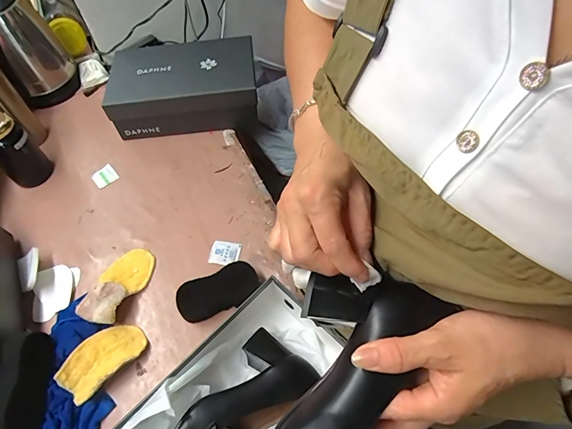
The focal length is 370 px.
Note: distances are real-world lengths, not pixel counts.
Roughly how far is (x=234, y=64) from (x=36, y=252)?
0.50 meters

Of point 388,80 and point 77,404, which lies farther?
point 77,404

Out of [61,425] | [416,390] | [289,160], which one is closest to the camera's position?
[416,390]

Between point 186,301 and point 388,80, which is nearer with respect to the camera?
point 388,80

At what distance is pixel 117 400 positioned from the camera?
1.650 feet

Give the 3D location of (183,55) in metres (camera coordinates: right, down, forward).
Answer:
(-0.219, -0.336, 0.760)

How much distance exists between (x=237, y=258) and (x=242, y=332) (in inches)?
5.47

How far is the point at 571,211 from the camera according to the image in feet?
0.59

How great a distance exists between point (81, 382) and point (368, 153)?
506mm

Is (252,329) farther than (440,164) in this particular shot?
Yes

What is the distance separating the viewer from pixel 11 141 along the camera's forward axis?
23.95 inches

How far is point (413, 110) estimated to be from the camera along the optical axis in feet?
0.74

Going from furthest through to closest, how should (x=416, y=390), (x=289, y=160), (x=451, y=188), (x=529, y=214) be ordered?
(x=289, y=160)
(x=416, y=390)
(x=451, y=188)
(x=529, y=214)

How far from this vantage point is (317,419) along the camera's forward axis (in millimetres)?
258

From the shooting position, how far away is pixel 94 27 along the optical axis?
810 mm

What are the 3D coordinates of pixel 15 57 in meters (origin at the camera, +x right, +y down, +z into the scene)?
(-0.597, -0.346, 0.758)

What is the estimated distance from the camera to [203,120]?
0.74 meters

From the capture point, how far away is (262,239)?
630mm

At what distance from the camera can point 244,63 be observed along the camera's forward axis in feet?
2.39

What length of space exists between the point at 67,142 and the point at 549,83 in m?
0.82

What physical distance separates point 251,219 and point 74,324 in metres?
0.33

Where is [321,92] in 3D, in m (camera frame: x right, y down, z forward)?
(0.025, -0.089, 0.272)

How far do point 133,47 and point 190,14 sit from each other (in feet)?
0.52
